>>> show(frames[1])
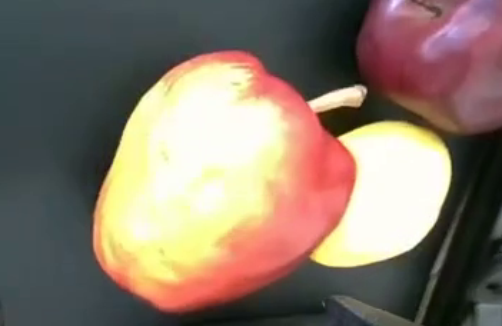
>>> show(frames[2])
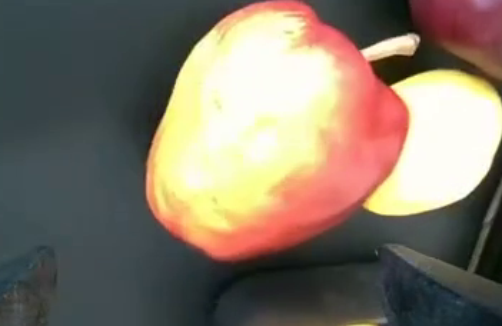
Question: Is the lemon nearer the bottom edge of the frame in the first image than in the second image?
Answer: yes

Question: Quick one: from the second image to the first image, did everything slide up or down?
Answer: down

